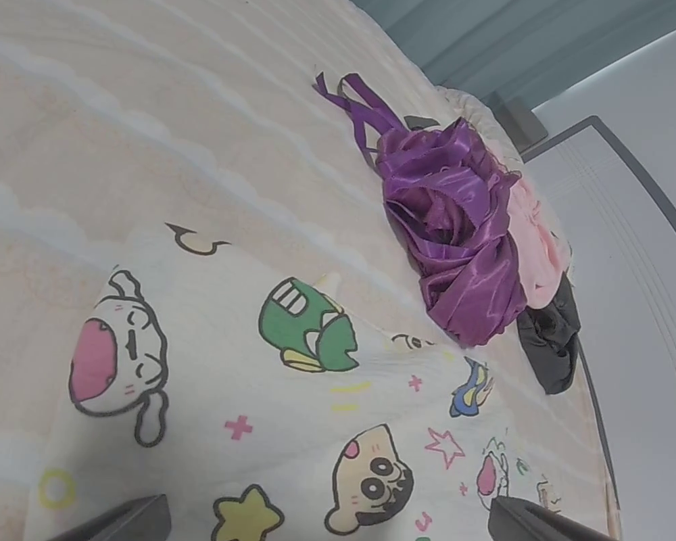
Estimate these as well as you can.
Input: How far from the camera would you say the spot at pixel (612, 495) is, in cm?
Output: 56.7 cm
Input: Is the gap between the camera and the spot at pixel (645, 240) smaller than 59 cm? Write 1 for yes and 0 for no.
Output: 0
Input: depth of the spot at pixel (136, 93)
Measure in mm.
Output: 166 mm
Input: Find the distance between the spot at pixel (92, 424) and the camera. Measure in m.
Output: 0.084 m
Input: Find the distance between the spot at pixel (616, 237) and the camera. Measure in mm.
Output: 919 mm
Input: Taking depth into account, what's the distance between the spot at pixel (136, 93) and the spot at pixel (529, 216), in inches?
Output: 17.8 in
